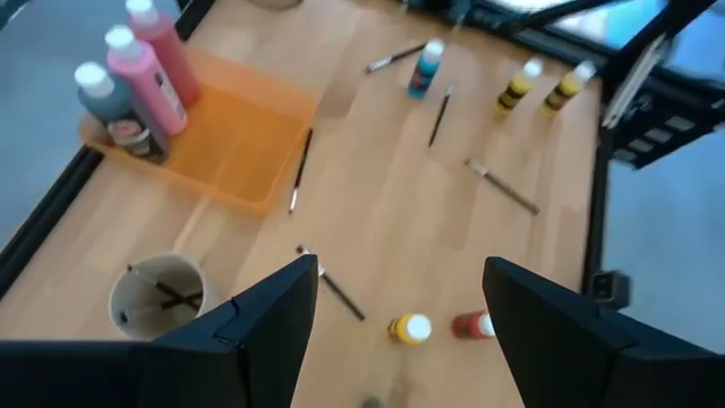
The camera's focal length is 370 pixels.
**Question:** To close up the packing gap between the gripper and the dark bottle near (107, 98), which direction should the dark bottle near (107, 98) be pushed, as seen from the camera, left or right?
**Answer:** right

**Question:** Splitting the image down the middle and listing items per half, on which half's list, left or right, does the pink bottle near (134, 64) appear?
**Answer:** left

